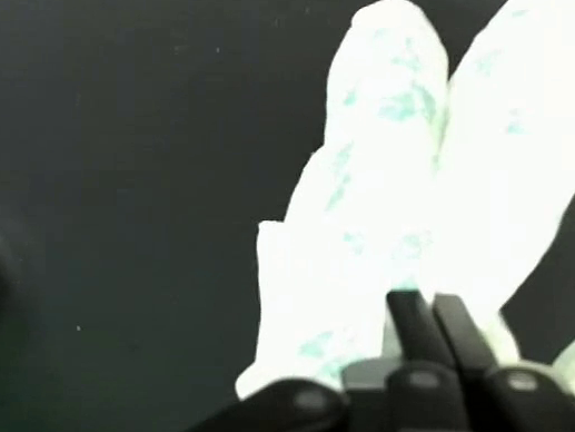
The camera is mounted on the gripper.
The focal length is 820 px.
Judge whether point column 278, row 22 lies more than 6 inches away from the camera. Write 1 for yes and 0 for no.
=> 1
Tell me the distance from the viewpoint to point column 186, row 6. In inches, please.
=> 14.0
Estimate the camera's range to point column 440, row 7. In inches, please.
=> 13.0
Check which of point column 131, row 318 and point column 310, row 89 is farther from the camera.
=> point column 131, row 318
